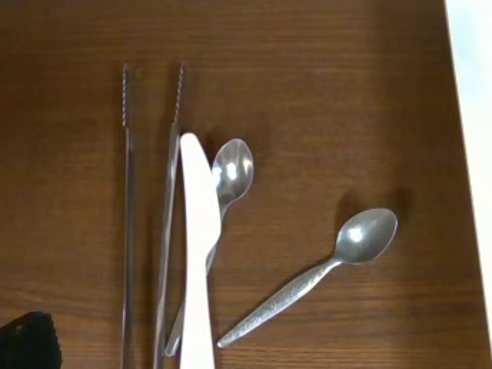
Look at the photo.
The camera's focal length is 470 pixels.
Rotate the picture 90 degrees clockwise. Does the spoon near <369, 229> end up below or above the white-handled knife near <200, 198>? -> Below.
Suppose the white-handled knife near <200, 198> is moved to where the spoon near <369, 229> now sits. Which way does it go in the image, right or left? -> Right.
